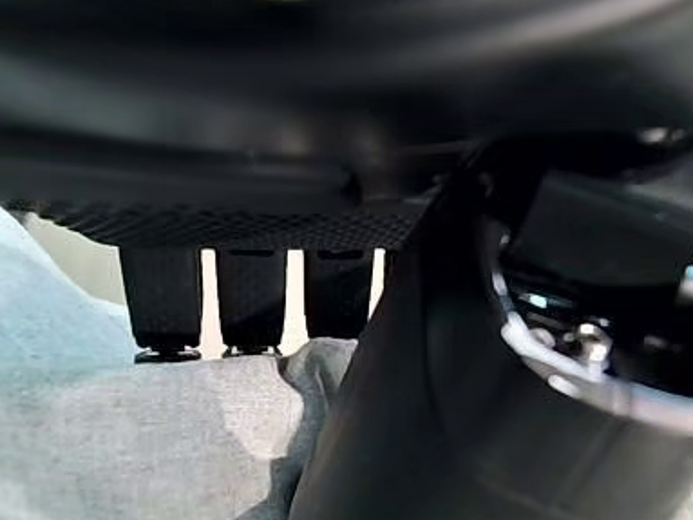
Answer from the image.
Q: the camera and the spot at pixel x=384, y=124 less than 30 millimetres apart?
A: No.
Q: The spot at pixel x=254, y=269 is how far from the camera (millimeters)?
A: 105
Q: In this picture, how far from the camera is the spot at pixel x=275, y=136 (millimeters)?
A: 62
Q: Compute the norm of the vector from the spot at pixel x=471, y=339 to the spot at pixel x=353, y=307. [millimeters]
A: 48
Q: Along the viewing direction, how far away is the spot at pixel x=471, y=339 (millimeters)?
A: 64
Q: Distance between the spot at pixel x=384, y=124 and the spot at pixel x=275, y=136 please
[millimeters]
A: 12
